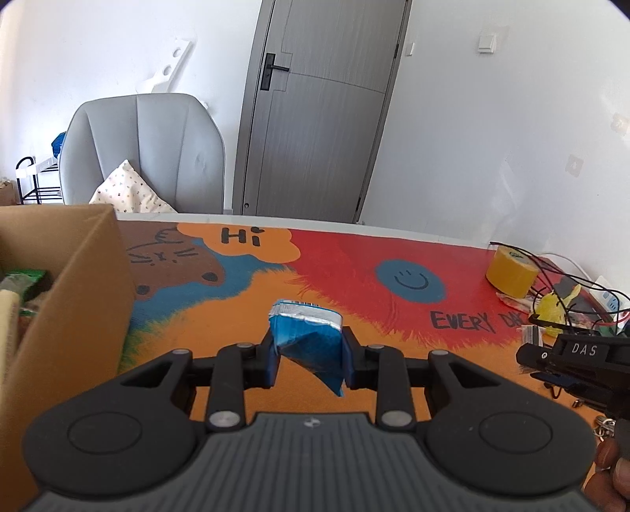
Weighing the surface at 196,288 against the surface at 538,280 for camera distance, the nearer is the surface at 196,288.
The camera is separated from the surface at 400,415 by 0.061 m.
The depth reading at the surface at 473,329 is 0.290 m.
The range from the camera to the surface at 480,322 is 0.303 m.
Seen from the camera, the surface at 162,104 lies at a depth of 0.659 m.
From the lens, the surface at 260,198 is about 1.848 m away.
